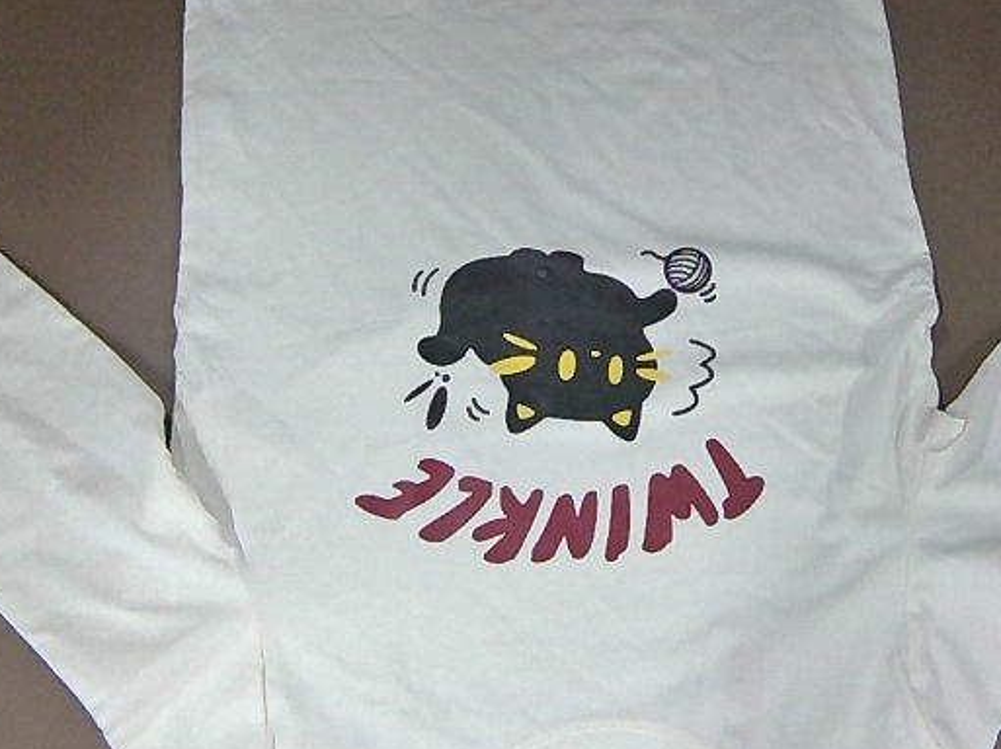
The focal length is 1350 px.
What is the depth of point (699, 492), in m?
0.819
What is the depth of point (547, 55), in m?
0.942
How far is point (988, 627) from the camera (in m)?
0.788
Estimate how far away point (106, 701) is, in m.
0.739
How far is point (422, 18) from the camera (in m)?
0.955
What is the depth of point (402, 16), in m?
0.956
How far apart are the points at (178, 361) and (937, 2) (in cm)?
58.1
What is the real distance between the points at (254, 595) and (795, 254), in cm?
39.5
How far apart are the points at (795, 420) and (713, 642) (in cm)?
14.6
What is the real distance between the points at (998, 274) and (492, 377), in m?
0.339
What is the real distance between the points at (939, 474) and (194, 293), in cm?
47.7
